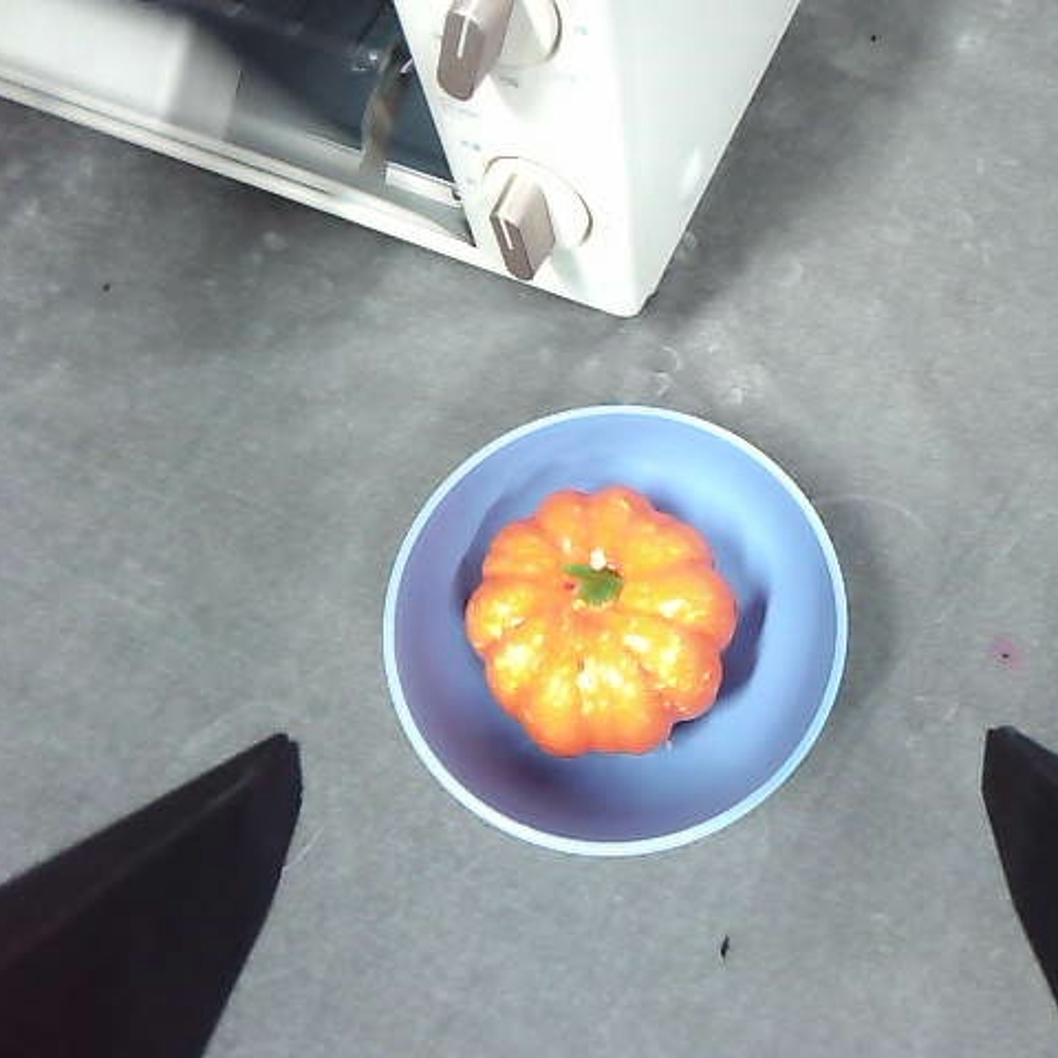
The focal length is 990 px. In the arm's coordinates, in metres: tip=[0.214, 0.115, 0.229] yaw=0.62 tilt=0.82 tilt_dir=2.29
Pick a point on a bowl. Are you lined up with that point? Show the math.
Bowl: at (790, 664)
Where the gripper would land if lowered vertically: (709, 908)
Offset right in the image ≈ 0.028 m
Offset up in the image ≈ 0.068 m
Image right, in the arm's axes = (cos(yaw), sin(yaw)) = (cos(0.62), sin(0.62)) = (0.814, 0.581)
Image up, in the arm's axes = (-sin(yaw), cos(yaw)) = (-0.581, 0.814)
Move = offset right × image right + offset up × image up = 0.028 × (0.814, 0.581) + 0.068 × (-0.581, 0.814) = (-0.017, 0.072) m
New position = tip + move = (0.214, 0.115) + (-0.017, 0.072) = (0.197, 0.187) m
Distance to move = √((-0.017)² + 0.072²) = 0.074 m
Lined up (within 0.02 m)? 0.074 ≥ 0.02, so no
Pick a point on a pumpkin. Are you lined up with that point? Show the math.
Pumpkin: at (598, 620)
Where the gripper would land if lowered vertically: (709, 908)
Offset right in the image ≈ -0.028 m
Offset up in the image ≈ 0.071 m
Image right, in the arm's axes = (cos(yaw), sin(yaw)) = (cos(0.62), sin(0.62)) = (0.814, 0.581)
Image up, in the arm's axes = (-sin(yaw), cos(yaw)) = (-0.581, 0.814)
Move = offset right × image right + offset up × image up = -0.028 × (0.814, 0.581) + 0.071 × (-0.581, 0.814) = (-0.064, 0.042) m
New position = tip + move = (0.214, 0.115) + (-0.064, 0.042) = (0.150, 0.157) m
Distance to move = √((-0.064)² + 0.042²) = 0.077 m
Lined up (within 0.02 m)? 0.077 ≥ 0.02, so no
